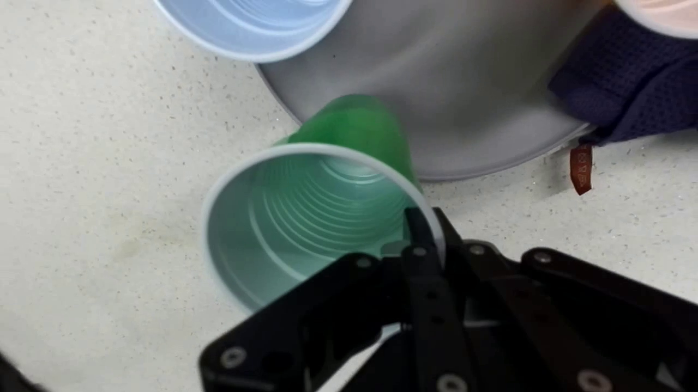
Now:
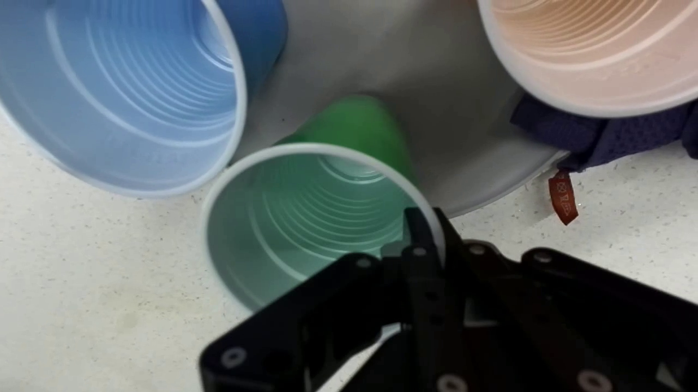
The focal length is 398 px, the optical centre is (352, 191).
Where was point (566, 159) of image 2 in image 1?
[589, 133]
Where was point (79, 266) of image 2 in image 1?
[92, 181]
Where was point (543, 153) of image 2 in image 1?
[569, 125]
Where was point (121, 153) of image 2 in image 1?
[212, 23]
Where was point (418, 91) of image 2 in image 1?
[466, 48]
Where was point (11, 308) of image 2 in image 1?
[7, 219]
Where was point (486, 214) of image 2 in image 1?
[503, 182]
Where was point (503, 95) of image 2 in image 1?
[542, 64]
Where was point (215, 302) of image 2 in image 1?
hidden
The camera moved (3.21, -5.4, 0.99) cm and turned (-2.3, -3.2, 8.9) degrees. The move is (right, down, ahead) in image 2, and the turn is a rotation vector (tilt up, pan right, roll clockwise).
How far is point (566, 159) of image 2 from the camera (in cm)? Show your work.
Same point in image 1: (589, 133)
Lens distortion: small
With the camera's turn undone = (589, 133) rotated by (2.3, 3.2, -8.9) degrees = (609, 75)
Disparity in y = 75 − 159 = -84 px
Pixels from centre = 75 − 191 = -116 px
Depth = (focal length × move down − pixels from centre × move ahead) / disparity = (398 × (-5.4) − (-116) × 0.99) / (-84) = (-2149.2 − (-114.84)) / (-84) = -2034.36 / (-84) = 24.2 cm
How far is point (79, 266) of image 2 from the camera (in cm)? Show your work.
Same point in image 1: (92, 181)
Lens distortion: small
With the camera's turn undone = (92, 181) rotated by (2.3, 3.2, -8.9) degrees = (123, 203)
Disparity in y = 203 − 266 = -63 px
Pixels from centre = 203 − 191 = 12 px
Depth = (focal length × move down − pixels from centre × move ahead) / disparity = (398 × (-5.4) − 12 × 0.99) / (-63) = (-2149.2 − 11.88) / (-63) = -2161.08 / (-63) = 34.3 cm
